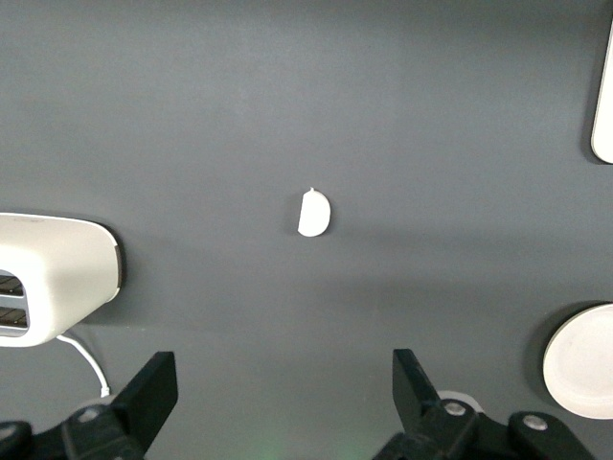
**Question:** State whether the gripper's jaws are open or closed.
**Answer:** The gripper's jaws are open.

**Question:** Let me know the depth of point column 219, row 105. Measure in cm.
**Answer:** 52.1 cm

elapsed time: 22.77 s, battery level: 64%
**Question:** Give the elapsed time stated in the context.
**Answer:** The elapsed time is 22.77 s.

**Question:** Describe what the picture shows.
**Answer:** A black gripper is above a plain grey surface with a small white piece near the middle, a white toaster on the left and a round white object on the right.

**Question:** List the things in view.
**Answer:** toaster, white cord, round white object, small white piece, black gripper

